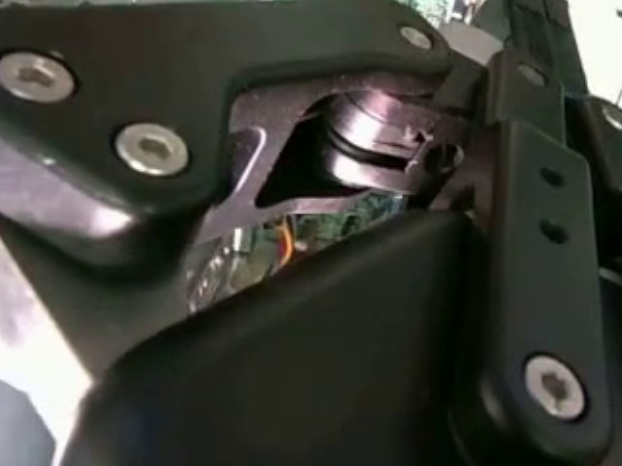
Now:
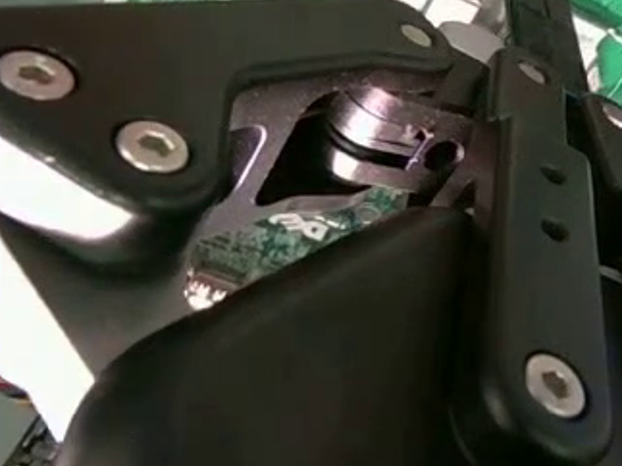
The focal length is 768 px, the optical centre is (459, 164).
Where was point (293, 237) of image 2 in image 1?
hidden
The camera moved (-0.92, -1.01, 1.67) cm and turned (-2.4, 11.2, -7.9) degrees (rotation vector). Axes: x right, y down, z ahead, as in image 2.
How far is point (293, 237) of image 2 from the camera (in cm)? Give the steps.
In image 1: hidden, so can't triangulate
Depth ≈ 25.3 cm
